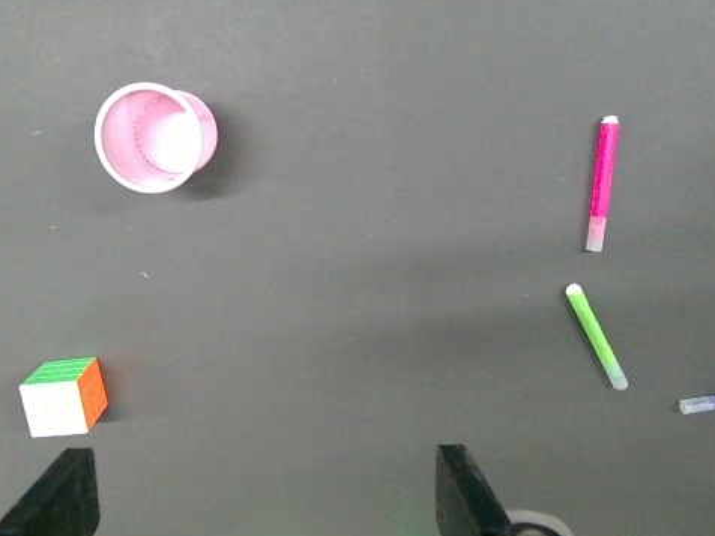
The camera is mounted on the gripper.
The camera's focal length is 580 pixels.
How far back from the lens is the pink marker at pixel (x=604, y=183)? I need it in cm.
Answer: about 56.8 centimetres
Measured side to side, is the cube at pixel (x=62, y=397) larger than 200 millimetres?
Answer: nope
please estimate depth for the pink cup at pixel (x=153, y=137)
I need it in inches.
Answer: about 22.4 inches
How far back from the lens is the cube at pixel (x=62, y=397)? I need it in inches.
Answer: about 23.3 inches
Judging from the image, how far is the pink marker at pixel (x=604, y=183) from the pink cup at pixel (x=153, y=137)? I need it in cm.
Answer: about 44.4 centimetres
